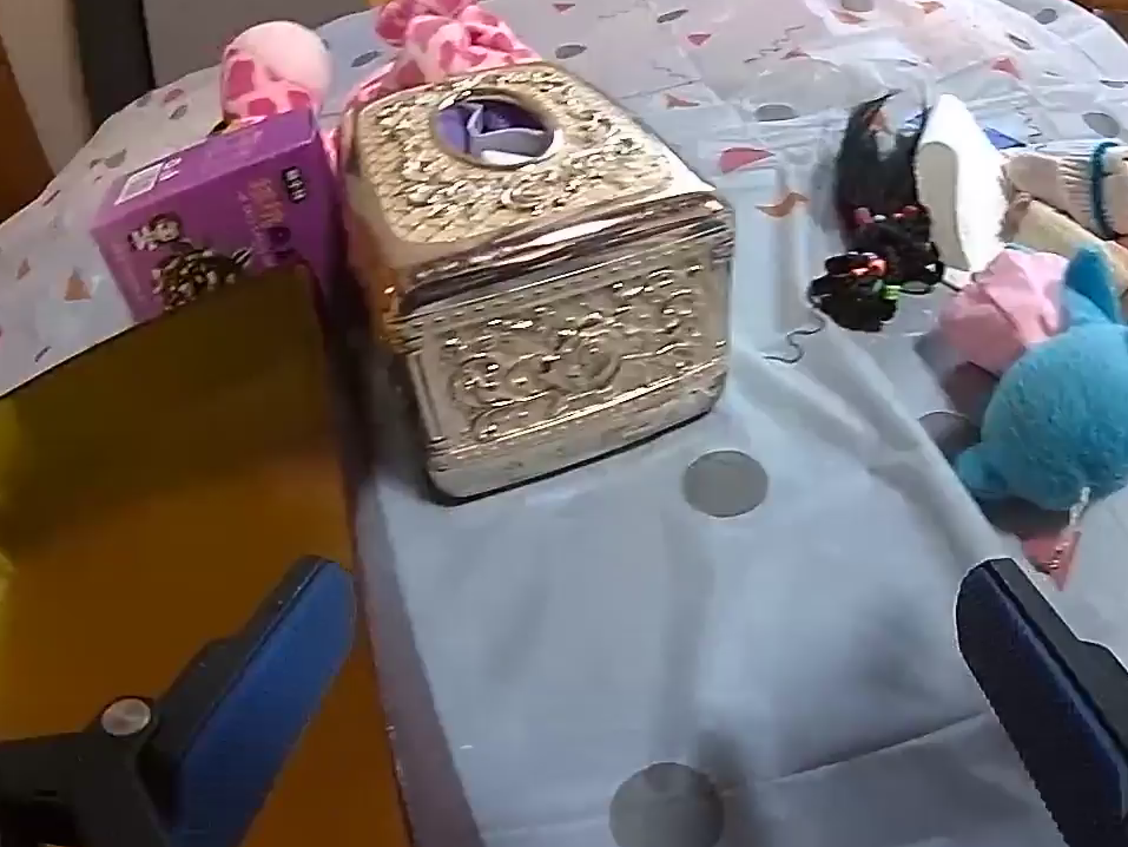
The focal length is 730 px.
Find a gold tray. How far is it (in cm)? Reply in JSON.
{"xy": [100, 523], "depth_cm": 25.4}
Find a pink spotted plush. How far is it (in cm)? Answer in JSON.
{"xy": [440, 33], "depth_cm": 31.6}
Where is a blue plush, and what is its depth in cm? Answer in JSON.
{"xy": [1082, 411], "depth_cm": 20.1}
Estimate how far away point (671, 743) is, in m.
0.186
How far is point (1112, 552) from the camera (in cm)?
21.6
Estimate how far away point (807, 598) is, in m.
0.219
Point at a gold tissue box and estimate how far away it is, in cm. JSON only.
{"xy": [552, 299], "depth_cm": 21.8}
